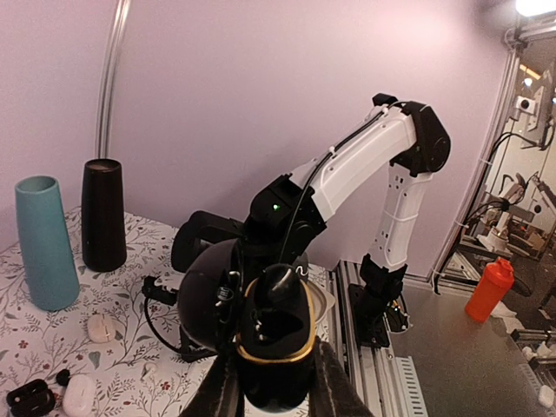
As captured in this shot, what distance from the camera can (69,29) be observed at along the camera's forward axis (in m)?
0.48

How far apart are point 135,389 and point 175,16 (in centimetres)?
79.3

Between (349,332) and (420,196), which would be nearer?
(420,196)

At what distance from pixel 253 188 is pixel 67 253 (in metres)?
0.47

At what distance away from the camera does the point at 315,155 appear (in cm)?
70.1

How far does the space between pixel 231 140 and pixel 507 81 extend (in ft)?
2.40

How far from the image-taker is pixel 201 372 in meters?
0.38

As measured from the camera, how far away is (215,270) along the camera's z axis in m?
0.09

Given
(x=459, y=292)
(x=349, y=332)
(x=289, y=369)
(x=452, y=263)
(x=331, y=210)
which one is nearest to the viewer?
(x=289, y=369)

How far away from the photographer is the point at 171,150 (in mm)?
744

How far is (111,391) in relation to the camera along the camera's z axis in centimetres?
30.3

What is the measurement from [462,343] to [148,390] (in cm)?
63.8

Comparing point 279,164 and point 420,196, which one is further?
point 279,164

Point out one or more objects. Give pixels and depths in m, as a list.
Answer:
- black charging case [274, 343]: 0.073 m

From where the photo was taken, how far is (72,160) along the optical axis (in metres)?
0.65

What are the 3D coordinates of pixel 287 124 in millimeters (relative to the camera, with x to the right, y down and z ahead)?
(30, -188, 684)

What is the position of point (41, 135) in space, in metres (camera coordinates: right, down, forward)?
(-0.528, -0.155, 0.514)

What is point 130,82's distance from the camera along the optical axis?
0.69 m
